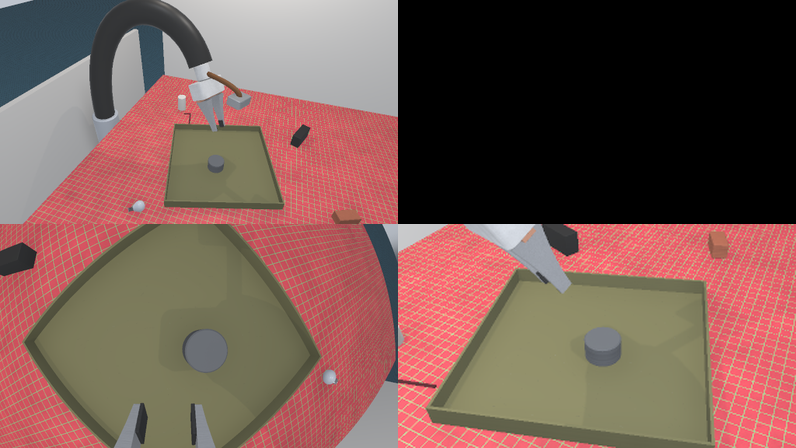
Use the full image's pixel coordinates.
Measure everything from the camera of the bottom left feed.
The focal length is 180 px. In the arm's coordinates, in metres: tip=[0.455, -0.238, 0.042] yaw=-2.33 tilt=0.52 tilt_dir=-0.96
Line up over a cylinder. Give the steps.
Cylinder: pixel (205, 350)
Where the gripper would land: (165, 375)
Error right in the image ≈ 0.043 m
Error up in the image ≈ 0.032 m
Image right, in the arm's axes = (cos(yaw), sin(yaw)) = (cos(-2.33), sin(-2.33)) = (-0.688, -0.725)
Image up, in the arm's axes = (-sin(yaw), cos(yaw)) = (0.725, -0.688)
Move = error right · image right + error up · image up = 0.043 · (-0.688, -0.725) + 0.032 · (0.725, -0.688) = (-0.006, -0.053) m
Goal = tip + move = (0.455, -0.238) + (-0.006, -0.053) = (0.449, -0.291) m
Length of the move = √((-0.006)² + (-0.053)²) = 0.053 m
Lined up before the move (within 0.02 m)? 0.053 ≥ 0.02, so no
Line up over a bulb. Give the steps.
Bulb: pixel (330, 377)
Where the gripper would land: (165, 375)
Error right in the image ≈ 0.269 m
Error up in the image ≈ -0.025 m
Image right, in the arm's axes = (cos(yaw), sin(yaw)) = (cos(-2.33), sin(-2.33)) = (-0.688, -0.725)
Image up, in the arm's axes = (-sin(yaw), cos(yaw)) = (0.725, -0.688)
Move = error right · image right + error up · image up = 0.269 · (-0.688, -0.725) + (-0.025) · (0.725, -0.688) = (-0.203, -0.178) m
Goal = tip + move = (0.455, -0.238) + (-0.203, -0.178) = (0.252, -0.416) m
Length of the move = √((-0.203)² + (-0.178)²) = 0.270 m
Lined up before the move (within 0.02 m)? 0.270 ≥ 0.02, so no
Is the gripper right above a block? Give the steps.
Block: pixel (12, 260)
Where the gripper would land: (165, 375)
Error right in the image ≈ -0.214 m
Error up in the image ≈ 0.156 m
Image right, in the arm's axes = (cos(yaw), sin(yaw)) = (cos(-2.33), sin(-2.33)) = (-0.688, -0.725)
Image up, in the arm's axes = (-sin(yaw), cos(yaw)) = (0.725, -0.688)
Move = error right · image right + error up · image up = -0.214 · (-0.688, -0.725) + 0.156 · (0.725, -0.688) = (0.260, 0.048) m
Goal = tip + move = (0.455, -0.238) + (0.260, 0.048) = (0.715, -0.190) m
Length of the move = √(0.260² + 0.048²) = 0.264 m
Lined up (within 0.02 m)? 0.264 ≥ 0.02, so no
